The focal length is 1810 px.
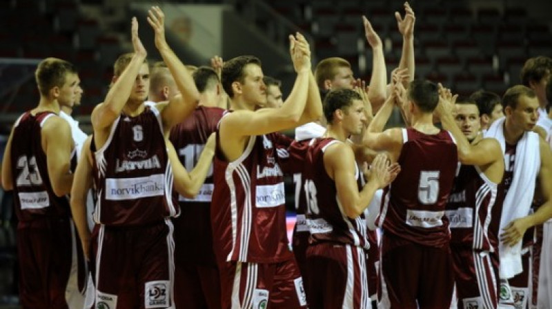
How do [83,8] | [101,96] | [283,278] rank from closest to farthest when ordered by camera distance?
[283,278] < [101,96] < [83,8]

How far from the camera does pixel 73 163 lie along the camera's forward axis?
1459cm

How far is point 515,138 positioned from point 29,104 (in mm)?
14011

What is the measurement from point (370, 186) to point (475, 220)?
1.75m

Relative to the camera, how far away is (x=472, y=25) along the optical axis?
41173 mm

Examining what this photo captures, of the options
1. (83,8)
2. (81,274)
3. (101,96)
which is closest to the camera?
(81,274)

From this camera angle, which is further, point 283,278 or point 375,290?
point 375,290

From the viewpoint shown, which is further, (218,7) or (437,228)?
(218,7)

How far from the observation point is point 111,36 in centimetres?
3776

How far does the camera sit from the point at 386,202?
43.4 feet

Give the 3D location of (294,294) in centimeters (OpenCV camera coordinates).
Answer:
(12, 92, 1181)

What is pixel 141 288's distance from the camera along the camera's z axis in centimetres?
1206

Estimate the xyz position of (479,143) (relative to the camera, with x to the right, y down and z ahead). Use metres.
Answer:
(1.52, -0.09, 13.52)

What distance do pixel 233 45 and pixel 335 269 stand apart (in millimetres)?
23403

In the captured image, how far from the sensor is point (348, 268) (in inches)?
489

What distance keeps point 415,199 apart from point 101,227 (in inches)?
89.4

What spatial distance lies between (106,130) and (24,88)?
1573cm

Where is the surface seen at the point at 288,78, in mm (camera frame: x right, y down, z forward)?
(222, -1400, 33208)

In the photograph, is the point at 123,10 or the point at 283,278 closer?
the point at 283,278

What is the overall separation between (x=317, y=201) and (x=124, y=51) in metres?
24.7

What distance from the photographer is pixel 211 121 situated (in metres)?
13.8

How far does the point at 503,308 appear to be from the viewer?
14.1 meters

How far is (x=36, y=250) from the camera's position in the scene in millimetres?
14321
